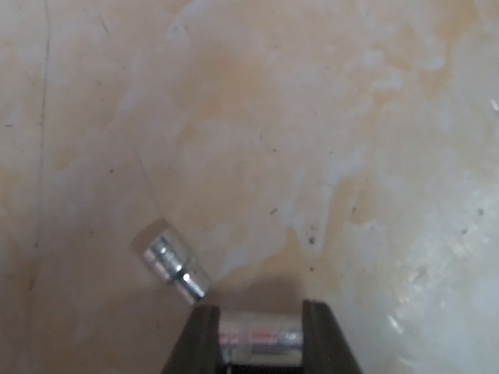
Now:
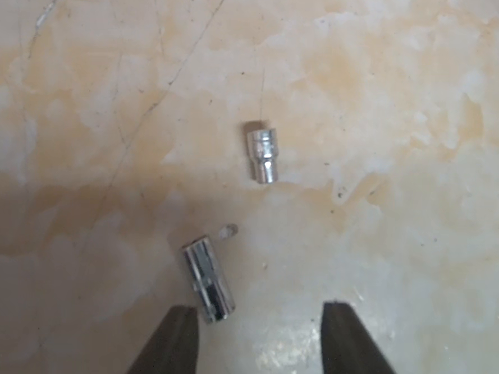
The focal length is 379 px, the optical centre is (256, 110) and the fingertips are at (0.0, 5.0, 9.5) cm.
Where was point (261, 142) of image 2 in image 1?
[160, 258]
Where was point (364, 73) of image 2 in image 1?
[262, 55]
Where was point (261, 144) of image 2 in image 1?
[162, 261]
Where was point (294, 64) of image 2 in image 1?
[168, 111]
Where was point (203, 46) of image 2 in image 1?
[50, 172]
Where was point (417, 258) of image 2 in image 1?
[466, 254]
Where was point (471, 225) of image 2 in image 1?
out of view
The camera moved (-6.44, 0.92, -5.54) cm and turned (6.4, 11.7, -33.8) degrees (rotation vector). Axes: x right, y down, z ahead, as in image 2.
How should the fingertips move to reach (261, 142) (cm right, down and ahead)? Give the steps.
In image 1: (160, 258)
Lens distortion: small
Without the rotation = (160, 258) rotated by (-6.4, -11.7, 33.8) degrees = (-22, 209)
Shift in x = -22 − 261 = -283 px
Pixels from centre = -22 − 256 = -278 px
Depth = (focal length × move right − pixels from centre × move ahead) ÷ shift = (379 × (-6.44) − (-278) × (-5.54)) ÷ (-283) = (-2440.76 − 1540.12) ÷ (-283) = -3980.88 ÷ (-283) = 14.1 cm
Right of the camera = (x − centre x) × depth ÷ focal length = (261 − 256) × 14.1 ÷ 379 = 0.2 cm
Down from the camera = (y − centre y) × depth ÷ focal length = (142 − 110) × 14.1 ÷ 379 = 1.2 cm
From the fingertips = (right, down, depth) − fingertips = (0.2, 1.2, 14.1) − (0.0, 5.0, 9.5) = (0.2, -3.8, 4.6) cm
Between the fingers? no
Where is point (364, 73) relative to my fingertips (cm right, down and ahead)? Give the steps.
In image 1: (262, 55)
Lens distortion: small
Without the rotation = (262, 55) rotated by (-6.4, -11.7, 33.8) degrees = (206, 85)
Shift in x = 206 − 364 = -158 px
Pixels from centre = 206 − 256 = -50 px
Depth = (focal length × move right − pixels from centre × move ahead) ÷ shift = (379 × (-6.44) − (-50) × (-5.54)) ÷ (-158) = (-2440.76 − 277) ÷ (-158) = -2717.76 ÷ (-158) = 17.2 cm
Right of the camera = (x − centre x) × depth ÷ focal length = (364 − 256) × 17.2 ÷ 379 = 4.9 cm
Down from the camera = (y − centre y) × depth ÷ focal length = (73 − 110) × 17.2 ÷ 379 = -1.7 cm
From the fingertips = (right, down, depth) − fingertips = (4.9, -1.7, 17.2) − (0.0, 5.0, 9.5) = (4.9, -6.7, 7.7) cm
Between the fingers? no
